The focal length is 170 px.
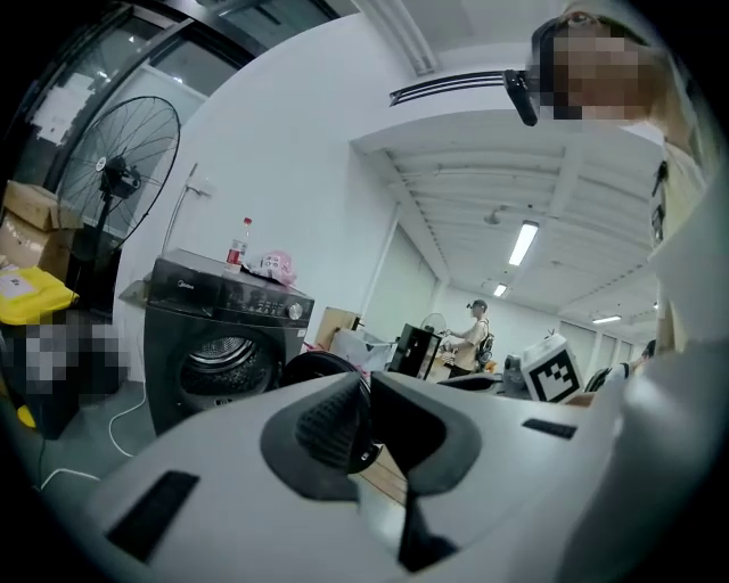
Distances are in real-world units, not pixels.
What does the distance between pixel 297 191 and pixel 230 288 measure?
112.0cm

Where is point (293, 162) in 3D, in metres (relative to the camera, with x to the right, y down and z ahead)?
(-0.580, -1.016, 1.111)

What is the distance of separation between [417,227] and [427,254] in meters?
1.075

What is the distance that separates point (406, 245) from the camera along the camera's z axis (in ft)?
10.212

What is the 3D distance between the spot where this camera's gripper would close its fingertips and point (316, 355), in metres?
0.543

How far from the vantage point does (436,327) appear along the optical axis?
333.6 cm

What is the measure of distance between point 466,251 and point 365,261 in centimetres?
260.4

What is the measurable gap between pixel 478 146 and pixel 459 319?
4.930 metres

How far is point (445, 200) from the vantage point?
2.205 metres

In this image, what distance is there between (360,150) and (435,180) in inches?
40.50

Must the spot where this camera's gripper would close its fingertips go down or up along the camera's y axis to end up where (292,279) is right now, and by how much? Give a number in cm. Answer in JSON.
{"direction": "up", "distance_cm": 10.9}

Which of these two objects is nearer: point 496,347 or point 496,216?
point 496,216

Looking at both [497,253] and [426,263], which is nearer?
[497,253]

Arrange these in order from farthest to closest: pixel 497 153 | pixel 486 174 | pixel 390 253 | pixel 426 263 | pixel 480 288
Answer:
pixel 480 288, pixel 426 263, pixel 390 253, pixel 486 174, pixel 497 153

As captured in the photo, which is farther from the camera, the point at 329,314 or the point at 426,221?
the point at 426,221

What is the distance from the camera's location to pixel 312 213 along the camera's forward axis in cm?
139.0

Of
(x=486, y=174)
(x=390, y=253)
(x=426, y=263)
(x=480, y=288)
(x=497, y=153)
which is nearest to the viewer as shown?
(x=497, y=153)

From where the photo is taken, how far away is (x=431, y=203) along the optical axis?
2.407m

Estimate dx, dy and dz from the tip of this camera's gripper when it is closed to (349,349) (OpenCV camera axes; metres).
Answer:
(-0.189, 0.557, 1.608)

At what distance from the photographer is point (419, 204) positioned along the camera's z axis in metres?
2.555

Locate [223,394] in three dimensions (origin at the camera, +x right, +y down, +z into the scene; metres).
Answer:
(-0.601, 0.440, 0.530)

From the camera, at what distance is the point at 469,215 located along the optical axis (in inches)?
89.55

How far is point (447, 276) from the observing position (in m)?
5.359

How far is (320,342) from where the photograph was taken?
1.799 metres

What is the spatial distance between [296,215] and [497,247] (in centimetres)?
333.1

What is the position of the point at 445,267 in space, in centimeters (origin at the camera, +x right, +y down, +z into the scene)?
(236.0, -69.5, 481.5)

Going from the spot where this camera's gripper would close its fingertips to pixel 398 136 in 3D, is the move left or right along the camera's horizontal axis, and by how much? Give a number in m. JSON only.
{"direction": "right", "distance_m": 0.269}
